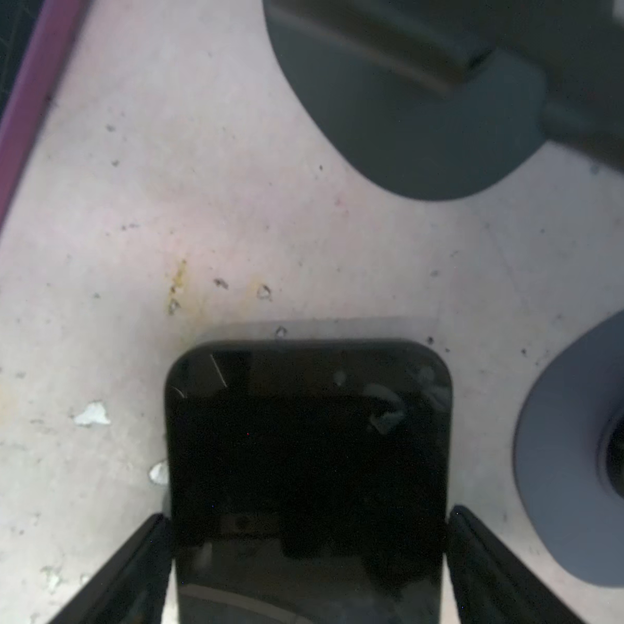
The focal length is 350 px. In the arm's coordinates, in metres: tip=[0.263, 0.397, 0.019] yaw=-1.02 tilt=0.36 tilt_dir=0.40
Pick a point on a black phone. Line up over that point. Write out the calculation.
Black phone: pixel (308, 459)
Going straight down, the gripper lands at: (300, 526)
Offset right in the picture ≈ 0.002 m
Offset up in the picture ≈ 0.020 m
Picture right, in the arm's axes = (cos(yaw), sin(yaw)) = (cos(-1.02), sin(-1.02)) = (0.523, -0.852)
Picture up, in the arm's axes = (-sin(yaw), cos(yaw)) = (0.852, 0.523)
Move = offset right × picture right + offset up × picture up = 0.002 × (0.523, -0.852) + 0.020 × (0.852, 0.523) = (0.018, 0.009) m
Goal = tip + move = (0.263, 0.397) + (0.018, 0.009) = (0.281, 0.406) m
Length of the move = √(0.018² + 0.009²) = 0.02012 m
Lined up before moving (within 0.02 m)? 0.02012 ≥ 0.02, so no
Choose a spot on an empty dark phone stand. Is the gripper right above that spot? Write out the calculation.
Empty dark phone stand: pixel (418, 118)
Going straight down, the gripper lands at: (300, 526)
Offset right in the picture ≈ 0.030 m
Offset up in the picture ≈ 0.099 m
Picture right, in the arm's axes = (cos(yaw), sin(yaw)) = (cos(-1.02), sin(-1.02)) = (0.523, -0.852)
Picture up, in the arm's axes = (-sin(yaw), cos(yaw)) = (0.852, 0.523)
Move = offset right × picture right + offset up × picture up = 0.030 × (0.523, -0.852) + 0.099 × (0.852, 0.523) = (0.100, 0.026) m
Goal = tip + move = (0.263, 0.397) + (0.100, 0.026) = (0.363, 0.423) m
Length of the move = √(0.100² + 0.026²) = 0.103 m
Lined up (within 0.02 m)? 0.103 ≥ 0.02, so no
